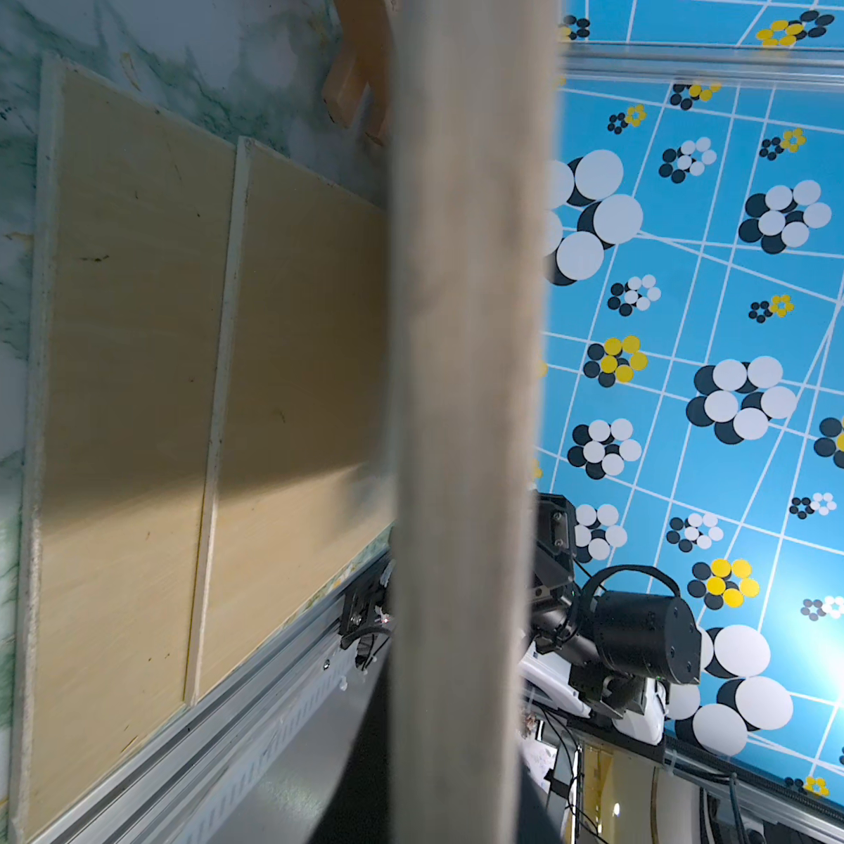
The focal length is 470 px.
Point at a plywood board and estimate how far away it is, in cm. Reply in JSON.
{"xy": [133, 171], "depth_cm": 19.0}
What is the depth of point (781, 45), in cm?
68.2
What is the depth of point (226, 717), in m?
0.354
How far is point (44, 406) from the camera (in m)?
0.178
